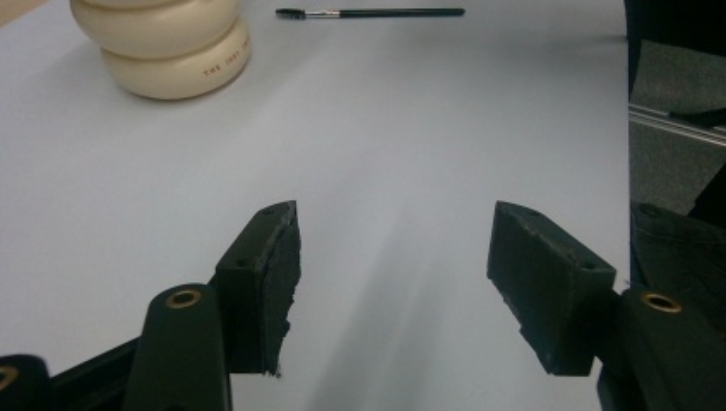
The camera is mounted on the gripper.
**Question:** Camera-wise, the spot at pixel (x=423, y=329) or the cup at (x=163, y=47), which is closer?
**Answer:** the spot at pixel (x=423, y=329)

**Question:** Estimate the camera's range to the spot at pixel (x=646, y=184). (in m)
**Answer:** 0.90 m

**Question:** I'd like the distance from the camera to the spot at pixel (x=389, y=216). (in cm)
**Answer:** 22 cm

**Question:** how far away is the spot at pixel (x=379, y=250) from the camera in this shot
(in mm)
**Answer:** 203 mm

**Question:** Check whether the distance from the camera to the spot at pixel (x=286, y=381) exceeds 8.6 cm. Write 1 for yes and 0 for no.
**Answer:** 1

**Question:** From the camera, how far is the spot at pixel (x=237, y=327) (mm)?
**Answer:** 71 mm

